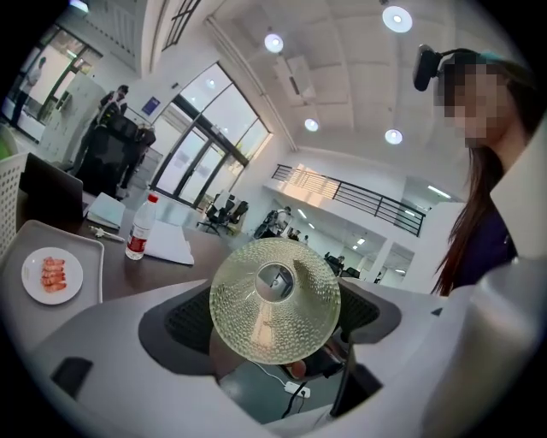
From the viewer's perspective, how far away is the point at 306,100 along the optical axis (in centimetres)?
387.0

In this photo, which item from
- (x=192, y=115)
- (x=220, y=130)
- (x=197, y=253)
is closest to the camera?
(x=197, y=253)

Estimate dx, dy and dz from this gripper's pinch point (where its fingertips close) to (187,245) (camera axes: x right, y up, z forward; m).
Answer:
(-0.459, -0.091, 0.474)

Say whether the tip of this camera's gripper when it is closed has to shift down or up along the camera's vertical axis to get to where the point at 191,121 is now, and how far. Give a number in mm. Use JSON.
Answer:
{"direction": "up", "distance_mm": 2811}

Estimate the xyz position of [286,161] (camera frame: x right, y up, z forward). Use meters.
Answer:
(0.516, 2.567, 5.671)

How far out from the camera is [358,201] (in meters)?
3.83

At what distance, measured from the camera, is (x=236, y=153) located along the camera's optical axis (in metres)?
4.36

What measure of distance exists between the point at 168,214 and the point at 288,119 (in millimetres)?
5488

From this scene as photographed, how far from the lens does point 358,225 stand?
3650 mm

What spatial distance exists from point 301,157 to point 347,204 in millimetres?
2911

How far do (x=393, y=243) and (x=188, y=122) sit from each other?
22.857ft

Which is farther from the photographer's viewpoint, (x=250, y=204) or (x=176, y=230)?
(x=250, y=204)

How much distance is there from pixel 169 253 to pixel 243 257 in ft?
1.77

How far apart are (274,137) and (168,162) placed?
4.10 metres

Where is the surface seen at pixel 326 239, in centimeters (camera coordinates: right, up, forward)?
(242.2, -104.4, 582.1)

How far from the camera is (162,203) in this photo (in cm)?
276.6

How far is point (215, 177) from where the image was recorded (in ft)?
13.84

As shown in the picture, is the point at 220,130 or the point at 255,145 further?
the point at 255,145

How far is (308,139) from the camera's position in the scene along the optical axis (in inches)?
208.29

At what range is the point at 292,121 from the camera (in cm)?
487.8

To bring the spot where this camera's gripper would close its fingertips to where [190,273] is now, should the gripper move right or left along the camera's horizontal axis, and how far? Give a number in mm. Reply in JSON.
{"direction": "left", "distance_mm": 341}

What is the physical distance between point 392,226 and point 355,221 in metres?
1.21

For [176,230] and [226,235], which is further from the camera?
[226,235]

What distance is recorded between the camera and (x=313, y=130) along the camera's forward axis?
4.22 meters

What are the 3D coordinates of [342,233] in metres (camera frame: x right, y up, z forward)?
(2.887, -0.736, 5.217)

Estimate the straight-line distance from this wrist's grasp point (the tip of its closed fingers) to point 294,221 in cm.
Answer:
655.2

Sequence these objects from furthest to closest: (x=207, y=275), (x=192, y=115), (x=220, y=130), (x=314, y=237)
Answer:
(x=314, y=237), (x=220, y=130), (x=192, y=115), (x=207, y=275)
